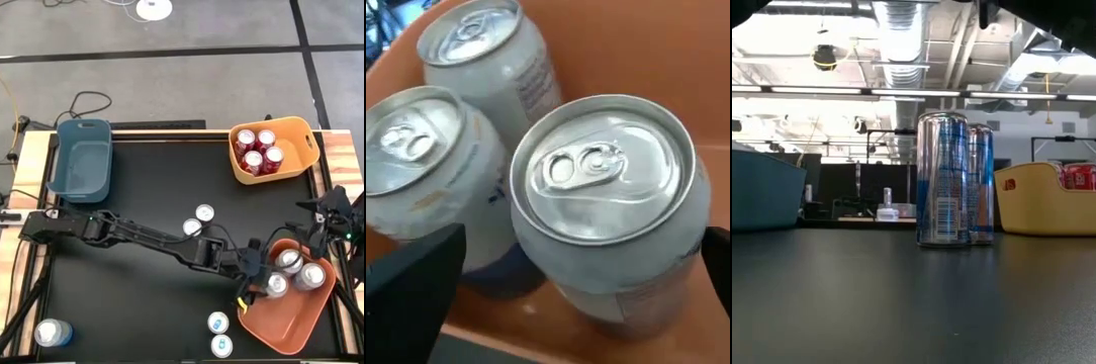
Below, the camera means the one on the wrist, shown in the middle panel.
The fingertips will meet the silver can at (606, 206) after a gripper-frame move of 0.005 m right, 0.017 m up and 0.008 m back.
